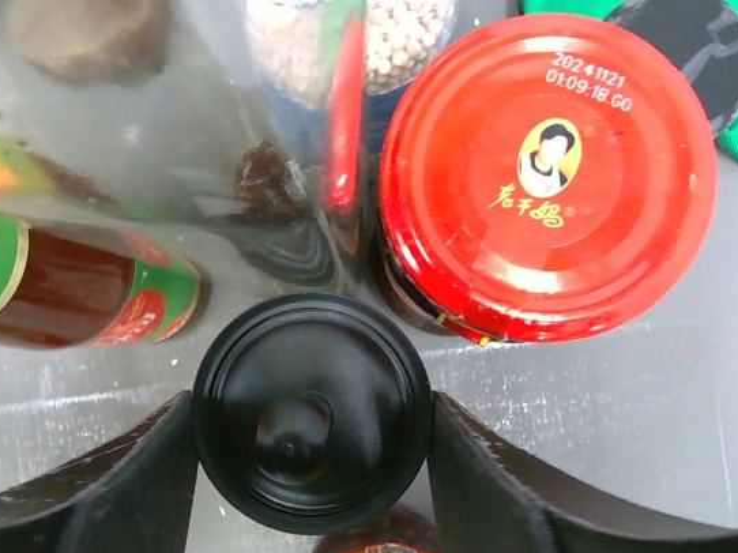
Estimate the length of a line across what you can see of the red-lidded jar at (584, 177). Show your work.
Actual span ≈ 6.5 cm
Edge pixels: (381, 181), (716, 175)
Apparent span = √((716 - 381)² + (181 - 175)²) = 335 px
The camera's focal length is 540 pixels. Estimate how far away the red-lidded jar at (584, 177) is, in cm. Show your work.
Depth = focal length × actual span / apparent span = 540 × 6.5 / 335 = 10.5 cm
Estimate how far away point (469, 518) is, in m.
0.100
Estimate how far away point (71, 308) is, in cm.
14.4
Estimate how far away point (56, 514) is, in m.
0.070
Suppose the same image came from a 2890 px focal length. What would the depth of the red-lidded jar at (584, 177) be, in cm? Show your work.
Depth = focal length × actual span / apparent span = 2890 × 6.5 / 335 = 56.1 cm
